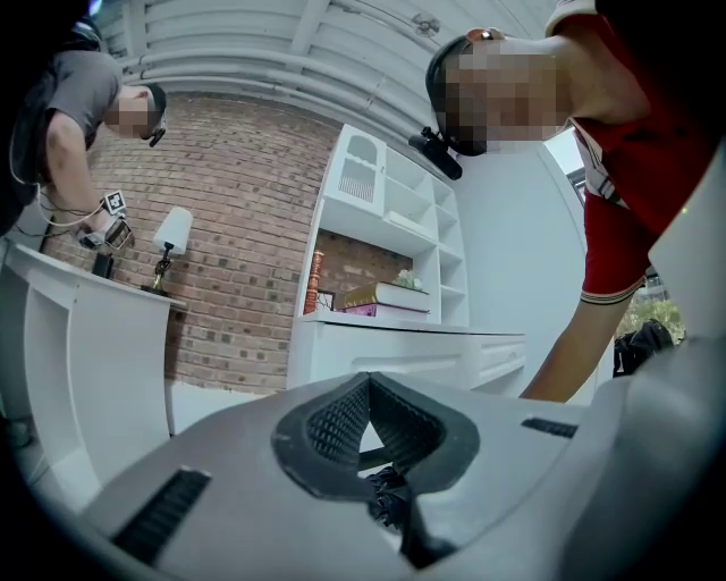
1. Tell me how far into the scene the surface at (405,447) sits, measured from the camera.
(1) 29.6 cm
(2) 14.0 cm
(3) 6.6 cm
3
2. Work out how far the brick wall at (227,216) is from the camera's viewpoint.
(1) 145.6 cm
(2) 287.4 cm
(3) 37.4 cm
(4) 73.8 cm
4
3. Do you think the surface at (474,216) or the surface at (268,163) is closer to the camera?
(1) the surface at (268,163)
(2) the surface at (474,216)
1
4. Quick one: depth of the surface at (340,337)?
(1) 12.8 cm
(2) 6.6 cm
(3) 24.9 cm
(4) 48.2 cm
3
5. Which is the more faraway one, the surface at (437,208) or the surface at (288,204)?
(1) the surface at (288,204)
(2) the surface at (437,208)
2
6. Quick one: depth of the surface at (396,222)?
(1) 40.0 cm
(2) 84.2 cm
2
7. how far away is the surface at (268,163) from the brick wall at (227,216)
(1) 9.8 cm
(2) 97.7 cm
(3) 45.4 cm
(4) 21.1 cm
3
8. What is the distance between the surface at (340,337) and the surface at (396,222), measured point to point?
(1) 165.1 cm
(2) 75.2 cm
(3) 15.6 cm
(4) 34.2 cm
2
